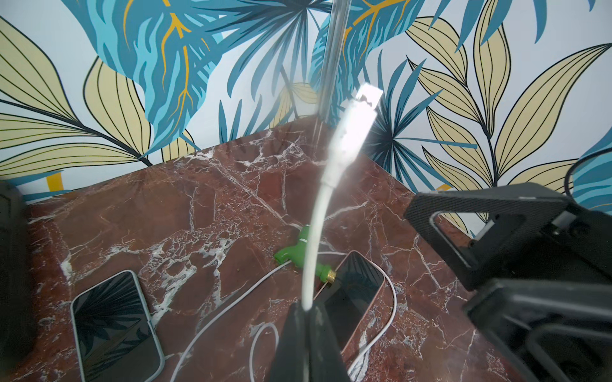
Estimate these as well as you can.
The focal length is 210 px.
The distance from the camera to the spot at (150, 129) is 0.459 meters.
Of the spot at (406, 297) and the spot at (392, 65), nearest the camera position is the spot at (406, 297).
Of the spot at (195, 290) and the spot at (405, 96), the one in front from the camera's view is the spot at (195, 290).
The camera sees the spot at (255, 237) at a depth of 0.405 meters.
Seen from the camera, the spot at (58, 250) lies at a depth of 0.342 meters.
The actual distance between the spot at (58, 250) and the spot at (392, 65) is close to 0.745 meters.
